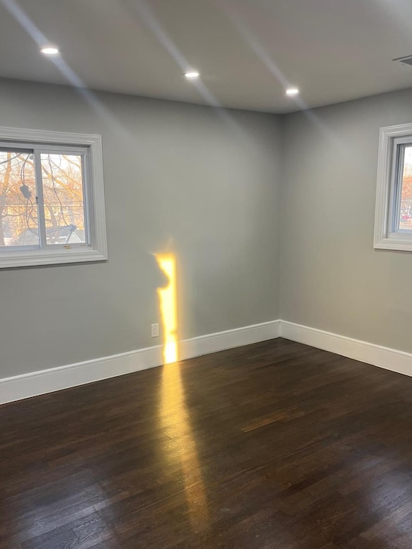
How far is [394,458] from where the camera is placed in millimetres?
2726

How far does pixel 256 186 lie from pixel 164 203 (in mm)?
1156

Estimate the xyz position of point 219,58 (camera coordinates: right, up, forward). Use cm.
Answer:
(8, 135, 295)

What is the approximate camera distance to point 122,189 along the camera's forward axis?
13.3ft

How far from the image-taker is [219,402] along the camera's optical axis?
3.58 metres

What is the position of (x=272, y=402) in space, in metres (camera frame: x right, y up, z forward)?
(0.52, -1.00, 3.56)

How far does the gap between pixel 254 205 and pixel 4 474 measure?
134 inches

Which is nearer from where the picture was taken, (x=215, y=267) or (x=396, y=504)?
(x=396, y=504)

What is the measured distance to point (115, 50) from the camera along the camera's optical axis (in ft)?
9.19

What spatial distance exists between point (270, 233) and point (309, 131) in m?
1.13

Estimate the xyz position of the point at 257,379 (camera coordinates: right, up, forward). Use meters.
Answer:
(0.46, -0.93, 4.05)

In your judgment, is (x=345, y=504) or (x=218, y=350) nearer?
(x=345, y=504)

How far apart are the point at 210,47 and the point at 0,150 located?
1818 millimetres

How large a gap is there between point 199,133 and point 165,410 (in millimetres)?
2577

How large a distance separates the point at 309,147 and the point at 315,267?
123cm

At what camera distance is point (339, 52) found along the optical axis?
2854 millimetres

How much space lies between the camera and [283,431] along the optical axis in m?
3.09

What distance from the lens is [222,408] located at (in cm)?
345

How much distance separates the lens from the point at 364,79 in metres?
3.52

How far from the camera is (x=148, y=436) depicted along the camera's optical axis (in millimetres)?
3049

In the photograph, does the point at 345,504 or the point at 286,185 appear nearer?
the point at 345,504

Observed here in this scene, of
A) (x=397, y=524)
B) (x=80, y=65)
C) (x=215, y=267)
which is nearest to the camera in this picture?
(x=397, y=524)

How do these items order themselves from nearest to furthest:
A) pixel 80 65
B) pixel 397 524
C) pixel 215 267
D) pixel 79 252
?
pixel 397 524
pixel 80 65
pixel 79 252
pixel 215 267
